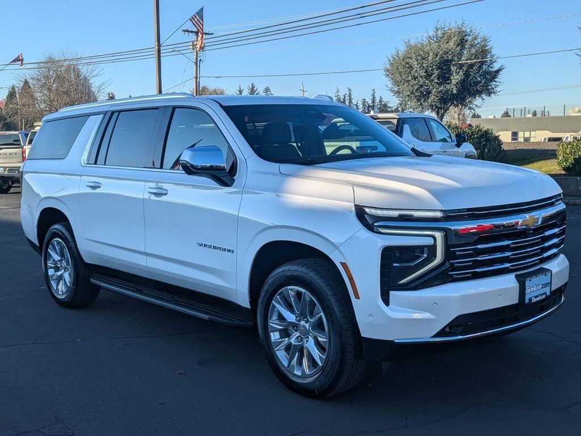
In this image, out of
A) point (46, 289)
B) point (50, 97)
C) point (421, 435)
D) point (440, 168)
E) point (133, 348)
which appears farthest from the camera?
point (50, 97)

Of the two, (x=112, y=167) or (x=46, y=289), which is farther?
(x=46, y=289)

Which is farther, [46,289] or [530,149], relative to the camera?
[530,149]

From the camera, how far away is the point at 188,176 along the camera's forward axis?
4.99 meters

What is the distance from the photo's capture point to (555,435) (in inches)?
142

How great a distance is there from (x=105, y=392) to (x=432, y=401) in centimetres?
215

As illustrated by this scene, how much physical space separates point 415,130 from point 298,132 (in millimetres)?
10480

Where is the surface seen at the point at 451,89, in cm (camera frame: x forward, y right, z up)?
(3556, 883, 705)

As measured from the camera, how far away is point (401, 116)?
15.0m

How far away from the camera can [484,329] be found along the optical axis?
12.5 feet

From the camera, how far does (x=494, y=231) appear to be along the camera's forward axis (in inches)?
148

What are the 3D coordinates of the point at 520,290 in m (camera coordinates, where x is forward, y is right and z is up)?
(3.88, 1.38, -0.43)

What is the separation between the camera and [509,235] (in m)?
3.87

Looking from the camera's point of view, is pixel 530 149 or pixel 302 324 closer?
pixel 302 324

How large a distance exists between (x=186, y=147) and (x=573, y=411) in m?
3.33

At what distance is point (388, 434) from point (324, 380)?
1.72ft

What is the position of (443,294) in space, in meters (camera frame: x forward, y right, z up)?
(3.60, 0.85, -0.43)

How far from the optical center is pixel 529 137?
79125 mm

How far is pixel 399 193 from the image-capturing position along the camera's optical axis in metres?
3.75

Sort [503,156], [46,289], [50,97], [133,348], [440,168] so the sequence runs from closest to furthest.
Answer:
[440,168], [133,348], [46,289], [503,156], [50,97]

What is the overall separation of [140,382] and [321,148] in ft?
7.30

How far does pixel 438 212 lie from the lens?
3.62 meters

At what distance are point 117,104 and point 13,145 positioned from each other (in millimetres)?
16823
